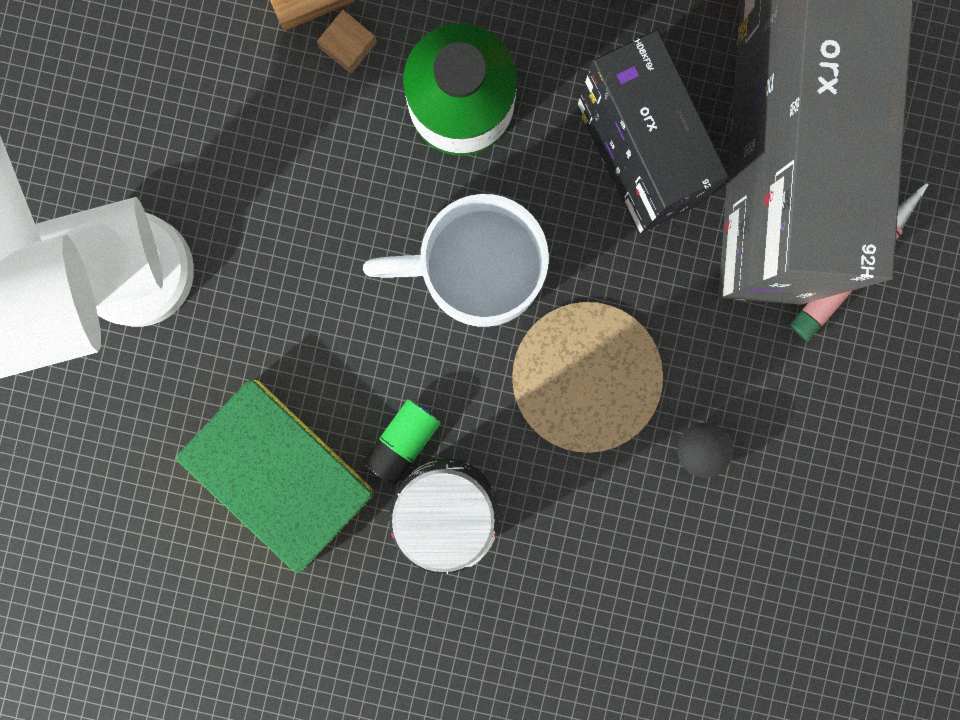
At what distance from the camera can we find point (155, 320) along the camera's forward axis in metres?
1.282

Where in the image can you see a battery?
(401, 442)

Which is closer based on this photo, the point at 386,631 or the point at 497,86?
the point at 497,86

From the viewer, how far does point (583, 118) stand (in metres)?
1.303

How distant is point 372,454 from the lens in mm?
1285

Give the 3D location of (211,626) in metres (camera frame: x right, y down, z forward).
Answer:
(-0.172, 0.170, 1.304)

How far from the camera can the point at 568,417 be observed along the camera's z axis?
1.302 meters

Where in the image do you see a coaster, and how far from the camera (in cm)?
[587,377], 130.3 cm

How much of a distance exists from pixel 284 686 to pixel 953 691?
428mm

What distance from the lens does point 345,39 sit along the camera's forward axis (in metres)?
1.284

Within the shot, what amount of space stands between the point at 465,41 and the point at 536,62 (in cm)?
12.5

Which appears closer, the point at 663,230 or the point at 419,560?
the point at 419,560

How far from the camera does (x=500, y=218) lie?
1.304 metres

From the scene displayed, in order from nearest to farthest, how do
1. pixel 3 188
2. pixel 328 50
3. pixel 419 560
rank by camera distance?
1. pixel 3 188
2. pixel 419 560
3. pixel 328 50

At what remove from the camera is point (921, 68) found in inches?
51.57

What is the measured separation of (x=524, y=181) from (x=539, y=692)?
327 mm

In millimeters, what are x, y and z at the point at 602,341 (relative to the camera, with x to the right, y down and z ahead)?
(78, -12, 1303)

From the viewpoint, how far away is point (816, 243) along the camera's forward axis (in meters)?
1.015

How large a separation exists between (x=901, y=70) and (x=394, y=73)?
397 mm
